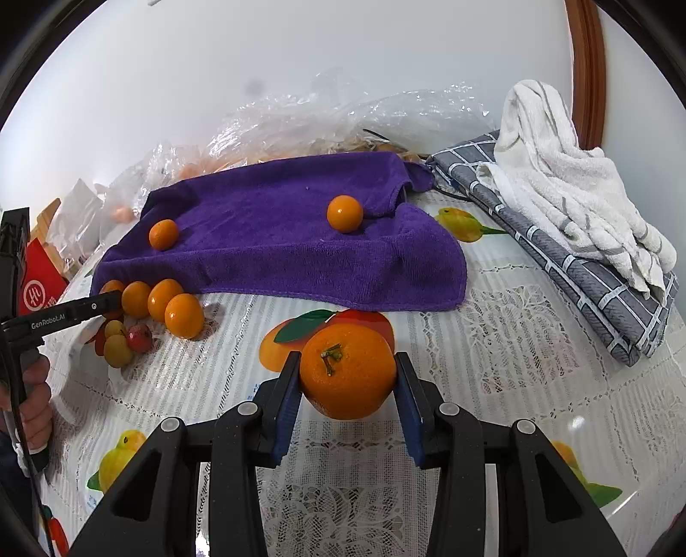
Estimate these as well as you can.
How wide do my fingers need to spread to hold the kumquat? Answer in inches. 1.3 inches
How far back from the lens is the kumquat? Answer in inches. 8.4 inches
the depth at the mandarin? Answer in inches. 9.5 inches
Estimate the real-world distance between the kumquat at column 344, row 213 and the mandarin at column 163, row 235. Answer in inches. 8.1 inches
